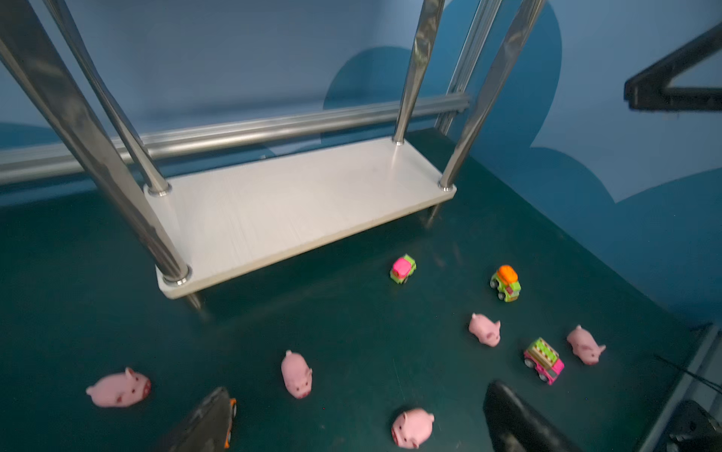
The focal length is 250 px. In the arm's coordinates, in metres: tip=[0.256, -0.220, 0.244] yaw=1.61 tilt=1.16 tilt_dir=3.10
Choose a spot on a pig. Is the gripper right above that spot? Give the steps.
Pig: at (119, 390)
Where the gripper would land: (315, 450)
Error right in the picture ≈ -0.207 m
Error up in the picture ≈ 0.046 m
Picture right, in the arm's axes = (cos(yaw), sin(yaw)) = (cos(1.61), sin(1.61)) = (-0.039, 0.999)
Picture up, in the arm's axes = (-sin(yaw), cos(yaw)) = (-0.999, -0.039)
Move = error right · picture right + error up · picture up = -0.207 · (-0.039, 0.999) + 0.046 · (-0.999, -0.039) = (-0.038, -0.209) m
New position = tip + move = (0.256, -0.220) + (-0.038, -0.209) = (0.218, -0.429) m
Length of the move = √((-0.038)² + (-0.209)²) = 0.212 m
Lined up (within 0.02 m)? 0.212 ≥ 0.02, so no
